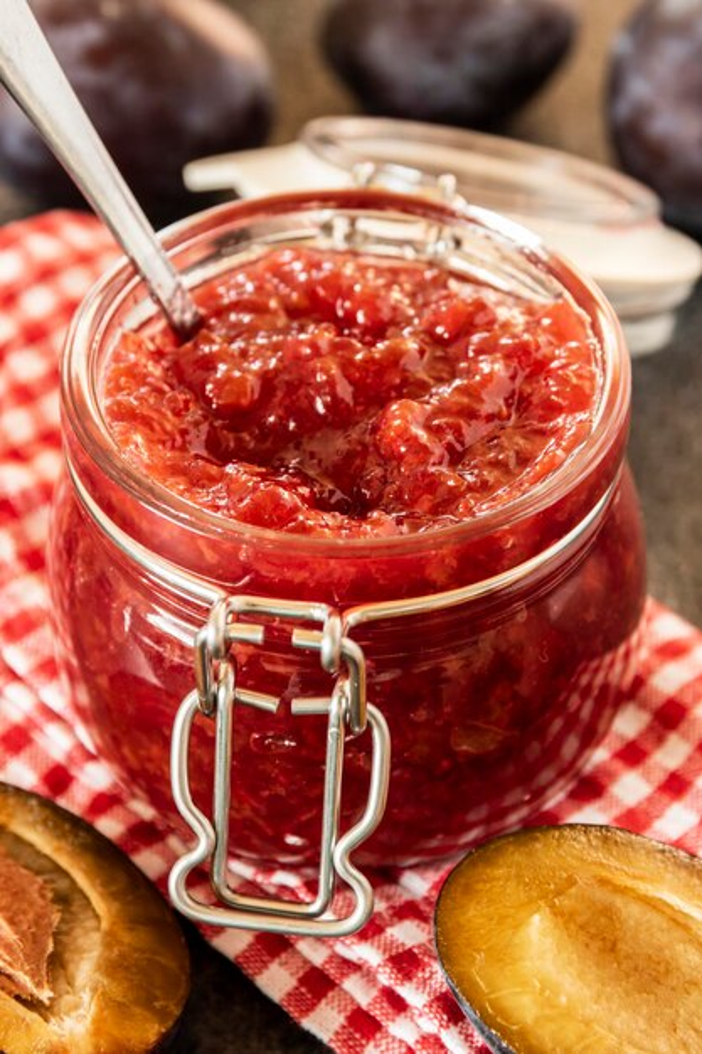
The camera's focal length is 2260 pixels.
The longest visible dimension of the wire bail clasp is 2 in.
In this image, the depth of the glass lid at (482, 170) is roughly 23 in.
